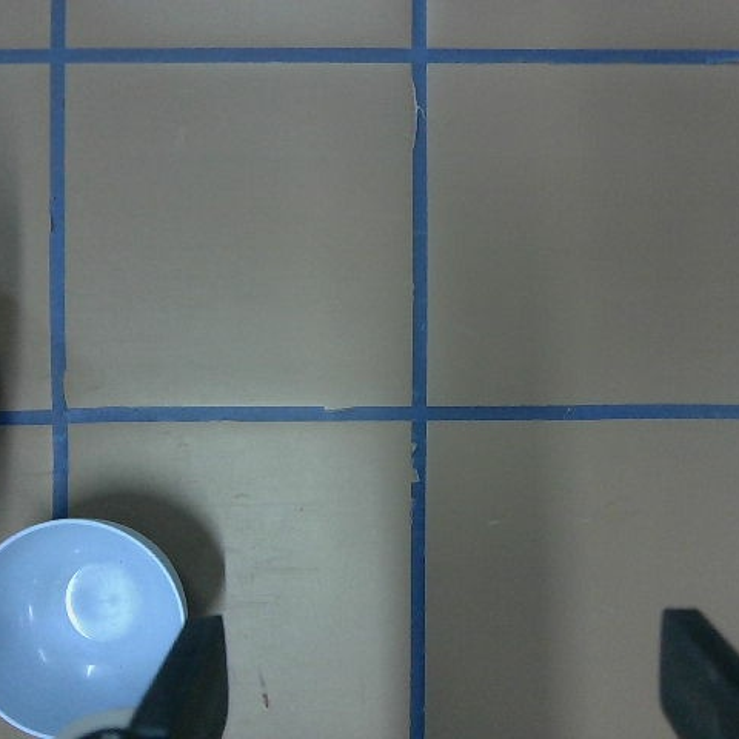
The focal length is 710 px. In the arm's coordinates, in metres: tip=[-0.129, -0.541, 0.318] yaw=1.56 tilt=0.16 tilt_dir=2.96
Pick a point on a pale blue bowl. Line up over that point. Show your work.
Pale blue bowl: at (73, 608)
Going straight down, the gripper lands at: (393, 479)
Gap right in the image ≈ -0.215 m
Gap up in the image ≈ -0.081 m
Image right, in the arm's axes = (cos(yaw), sin(yaw)) = (cos(1.56), sin(1.56)) = (0.011, 1.000)
Image up, in the arm's axes = (-sin(yaw), cos(yaw)) = (-1.000, 0.011)
Move = gap right × image right + gap up × image up = -0.215 × (0.011, 1.000) + (-0.081) × (-1.000, 0.011) = (0.079, -0.216) m
New position = tip + move = (-0.129, -0.541) + (0.079, -0.216) = (-0.050, -0.757) m
Distance to move = √(0.079² + (-0.216)²) = 0.230 m
Lined up before moving (within 0.02 m)? 0.230 ≥ 0.02, so no
